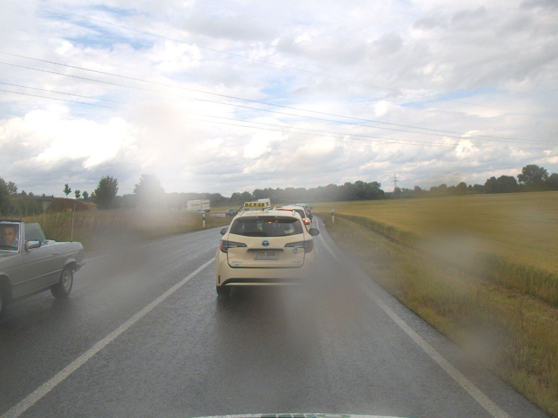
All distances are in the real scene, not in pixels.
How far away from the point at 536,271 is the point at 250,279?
8.52 m

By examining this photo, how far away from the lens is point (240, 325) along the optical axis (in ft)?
24.6

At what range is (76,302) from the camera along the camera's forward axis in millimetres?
9041

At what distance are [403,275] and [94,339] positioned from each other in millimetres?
7426

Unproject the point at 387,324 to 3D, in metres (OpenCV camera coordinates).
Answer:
(1.43, 1.46, 7.45)

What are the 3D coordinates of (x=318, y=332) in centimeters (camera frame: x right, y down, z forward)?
(63, 185, 886)

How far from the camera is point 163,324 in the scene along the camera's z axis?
7.66m

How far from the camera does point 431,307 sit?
28.3 ft

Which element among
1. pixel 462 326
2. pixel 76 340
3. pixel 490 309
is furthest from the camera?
pixel 490 309

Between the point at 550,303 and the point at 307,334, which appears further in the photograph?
the point at 550,303

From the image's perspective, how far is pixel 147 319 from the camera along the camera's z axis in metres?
7.65

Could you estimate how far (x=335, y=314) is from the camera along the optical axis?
8.60 meters

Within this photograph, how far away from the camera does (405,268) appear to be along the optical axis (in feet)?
44.9

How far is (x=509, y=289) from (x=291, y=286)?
26.9 feet

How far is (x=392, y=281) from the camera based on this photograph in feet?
35.8

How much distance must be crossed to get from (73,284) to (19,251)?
1.73 metres

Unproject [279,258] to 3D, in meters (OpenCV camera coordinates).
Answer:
(0.01, 0.72, 8.70)

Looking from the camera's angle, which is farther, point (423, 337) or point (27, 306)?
point (27, 306)

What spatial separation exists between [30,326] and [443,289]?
6.82m

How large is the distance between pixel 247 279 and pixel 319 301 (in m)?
1.20

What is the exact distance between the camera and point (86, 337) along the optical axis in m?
6.73

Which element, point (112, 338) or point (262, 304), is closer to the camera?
point (112, 338)

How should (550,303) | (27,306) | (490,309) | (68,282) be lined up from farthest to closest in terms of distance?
1. (550,303)
2. (68,282)
3. (490,309)
4. (27,306)
